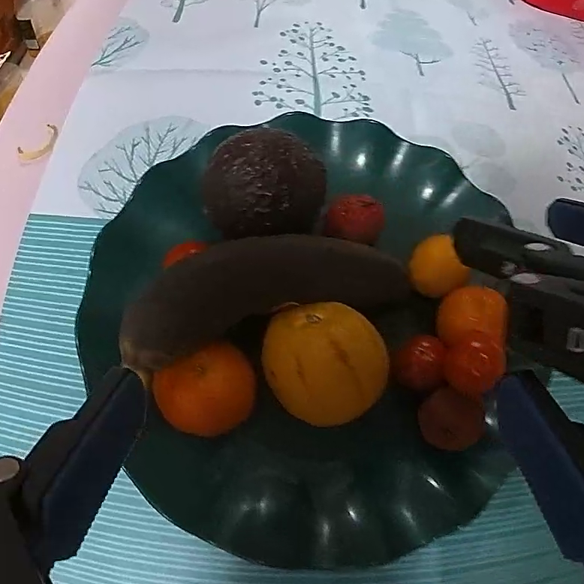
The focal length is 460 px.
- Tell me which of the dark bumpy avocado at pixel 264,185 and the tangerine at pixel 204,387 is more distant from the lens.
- the dark bumpy avocado
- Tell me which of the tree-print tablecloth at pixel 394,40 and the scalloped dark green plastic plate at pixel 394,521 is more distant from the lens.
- the tree-print tablecloth
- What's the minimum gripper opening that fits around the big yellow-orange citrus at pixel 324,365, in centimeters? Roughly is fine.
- approximately 5 cm
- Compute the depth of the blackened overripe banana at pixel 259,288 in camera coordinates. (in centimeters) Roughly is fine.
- approximately 18 cm
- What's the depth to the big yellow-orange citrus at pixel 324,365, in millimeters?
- approximately 168 mm
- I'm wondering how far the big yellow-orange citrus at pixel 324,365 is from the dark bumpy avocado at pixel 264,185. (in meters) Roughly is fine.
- approximately 0.08 m
